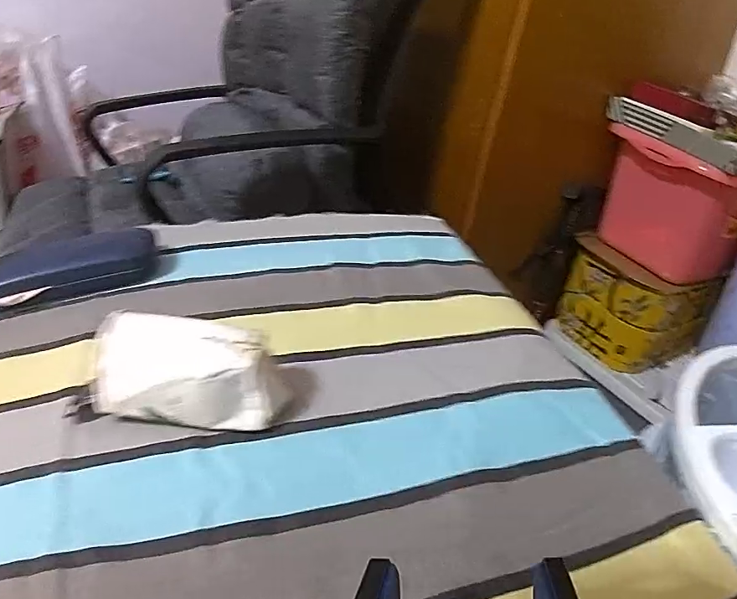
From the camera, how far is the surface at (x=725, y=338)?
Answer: 685mm, roughly.
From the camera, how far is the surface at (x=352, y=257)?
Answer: 395mm, roughly.
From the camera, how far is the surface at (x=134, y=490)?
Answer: 195mm, roughly.
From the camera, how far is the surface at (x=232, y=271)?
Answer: 363mm, roughly.
